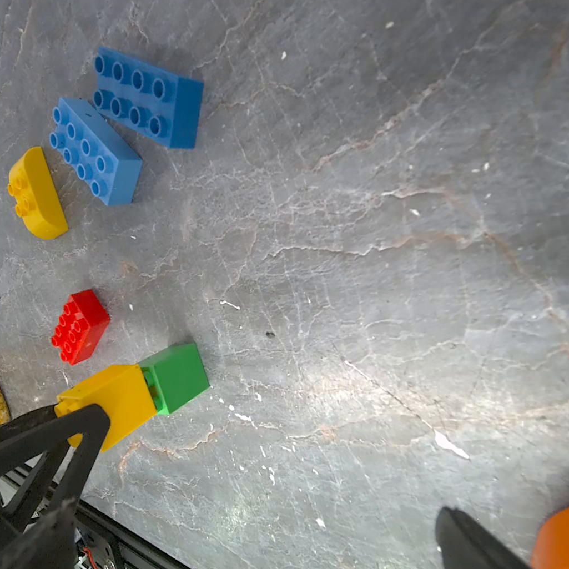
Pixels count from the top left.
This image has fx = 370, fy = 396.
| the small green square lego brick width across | 1.5 inches |
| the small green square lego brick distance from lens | 9.5 inches |
